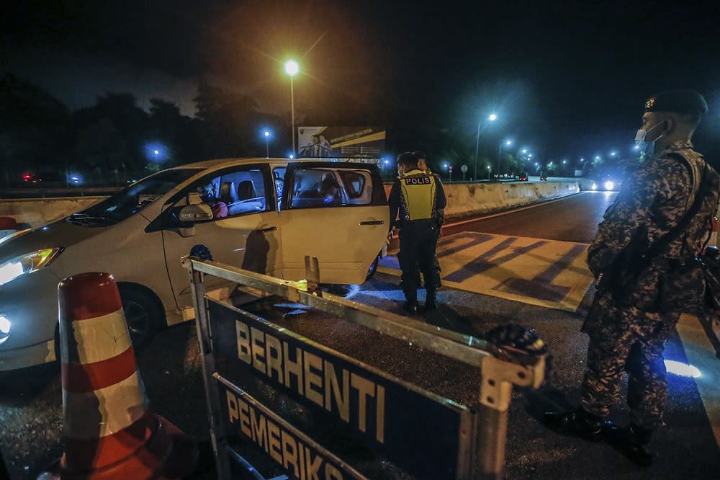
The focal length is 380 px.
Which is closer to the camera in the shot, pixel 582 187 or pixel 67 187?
pixel 67 187

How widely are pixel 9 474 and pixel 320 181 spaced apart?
385 cm

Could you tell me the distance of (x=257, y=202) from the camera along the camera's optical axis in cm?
463

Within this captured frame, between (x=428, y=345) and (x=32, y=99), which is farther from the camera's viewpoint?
(x=32, y=99)

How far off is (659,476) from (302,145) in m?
26.3

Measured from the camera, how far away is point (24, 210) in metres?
7.06

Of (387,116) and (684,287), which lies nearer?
(684,287)

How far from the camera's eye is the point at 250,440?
171cm

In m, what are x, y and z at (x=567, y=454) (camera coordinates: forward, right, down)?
(2.29, 1.24, 1.28)

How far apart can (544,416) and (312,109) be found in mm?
46200

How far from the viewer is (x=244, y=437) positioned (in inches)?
68.6

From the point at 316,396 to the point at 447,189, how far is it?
1283 cm

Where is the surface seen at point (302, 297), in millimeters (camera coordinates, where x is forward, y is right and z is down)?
(1350, -204, 201)

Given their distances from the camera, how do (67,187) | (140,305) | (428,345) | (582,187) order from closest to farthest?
(428,345), (140,305), (67,187), (582,187)

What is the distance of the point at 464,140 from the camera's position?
61.7 m

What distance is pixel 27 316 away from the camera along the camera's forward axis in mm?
2850

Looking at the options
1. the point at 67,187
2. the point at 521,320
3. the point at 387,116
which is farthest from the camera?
the point at 387,116

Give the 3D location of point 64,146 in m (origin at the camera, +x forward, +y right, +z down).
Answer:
(47.81, -36.84, -11.62)

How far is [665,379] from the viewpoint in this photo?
2162 millimetres

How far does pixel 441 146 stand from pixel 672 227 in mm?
57976

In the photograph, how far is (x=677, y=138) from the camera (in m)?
2.15

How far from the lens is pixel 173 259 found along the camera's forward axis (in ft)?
11.5

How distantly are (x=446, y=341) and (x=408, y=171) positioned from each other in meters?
3.44
